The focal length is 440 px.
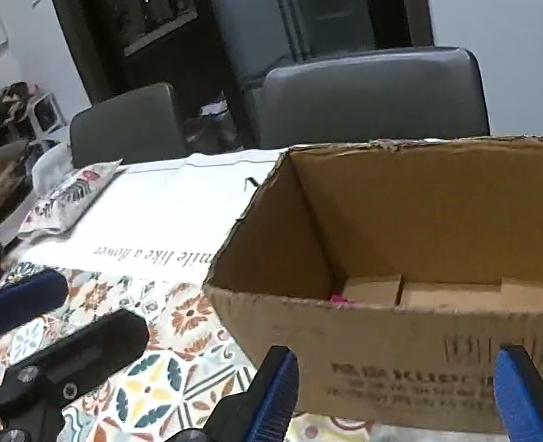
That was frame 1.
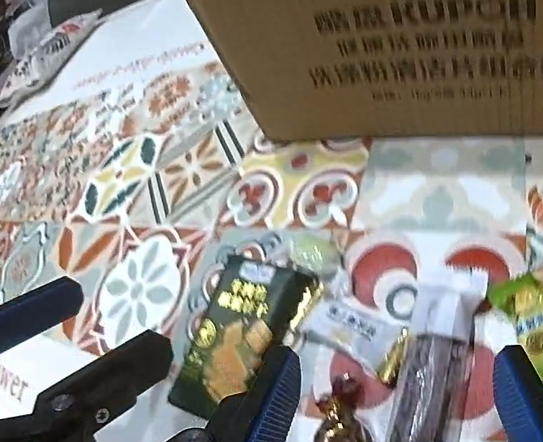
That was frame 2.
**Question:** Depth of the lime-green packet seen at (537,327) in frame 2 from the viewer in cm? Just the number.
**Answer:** 14.8

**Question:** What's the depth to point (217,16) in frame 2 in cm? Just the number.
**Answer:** 21.4

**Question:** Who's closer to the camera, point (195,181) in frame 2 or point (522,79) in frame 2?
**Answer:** point (522,79) in frame 2

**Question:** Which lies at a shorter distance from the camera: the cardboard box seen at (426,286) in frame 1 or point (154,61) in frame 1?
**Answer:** cardboard box seen at (426,286) in frame 1

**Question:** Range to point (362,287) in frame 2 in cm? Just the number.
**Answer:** 20.9

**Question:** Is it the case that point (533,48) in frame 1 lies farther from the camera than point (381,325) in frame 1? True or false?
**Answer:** True

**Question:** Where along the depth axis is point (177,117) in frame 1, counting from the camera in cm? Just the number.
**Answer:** 93.6

